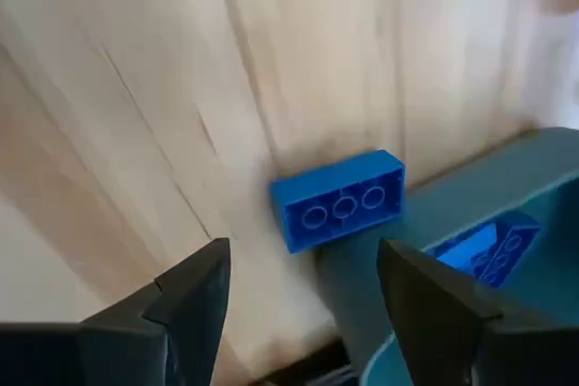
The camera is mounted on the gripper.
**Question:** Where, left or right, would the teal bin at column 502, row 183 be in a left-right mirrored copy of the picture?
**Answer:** left

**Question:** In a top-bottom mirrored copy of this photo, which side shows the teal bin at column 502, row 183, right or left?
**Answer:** right

